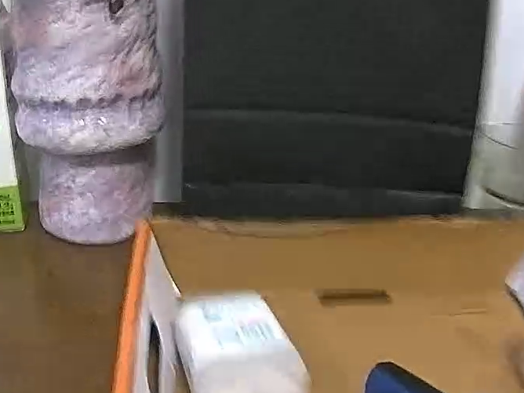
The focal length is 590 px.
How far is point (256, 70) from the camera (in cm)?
44.9
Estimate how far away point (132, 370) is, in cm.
28.8
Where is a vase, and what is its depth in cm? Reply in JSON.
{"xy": [87, 75], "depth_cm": 44.5}
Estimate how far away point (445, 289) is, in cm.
43.7
